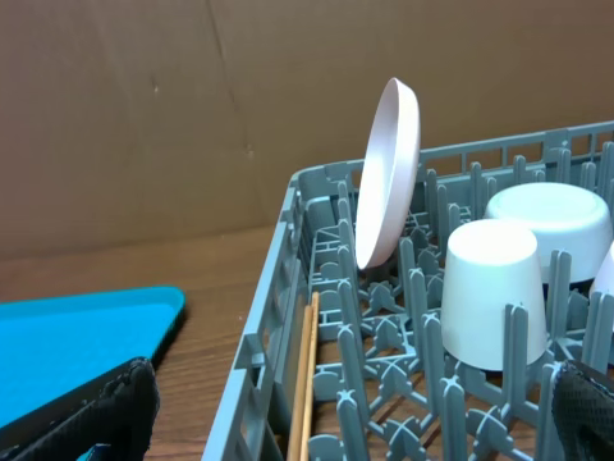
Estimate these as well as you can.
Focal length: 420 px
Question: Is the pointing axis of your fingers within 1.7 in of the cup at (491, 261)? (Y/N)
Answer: N

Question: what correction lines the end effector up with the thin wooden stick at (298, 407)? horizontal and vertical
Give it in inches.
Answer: left: 1.5 in / down: 6.1 in

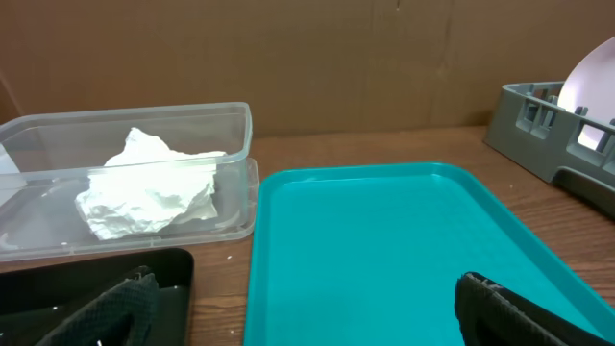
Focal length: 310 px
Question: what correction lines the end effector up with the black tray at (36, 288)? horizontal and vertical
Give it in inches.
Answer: left: 9.3 in / down: 5.4 in

